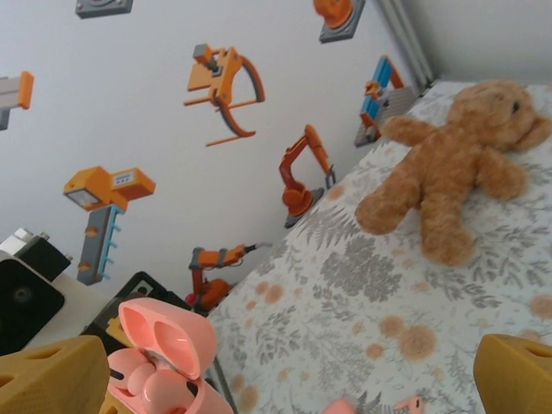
Q1. Which way sideways should the small salmon-pink earbud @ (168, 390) move so that it sits halfway across the photo horizontally?
A1. Right.

Q2. Is the gripper to the left or right of the pink case @ (157, 327) in the image?
A2. Right.

Q3. The pink case @ (157, 327) is the goal: which vertical direction on screen gets the small salmon-pink earbud there?
A3. Up.

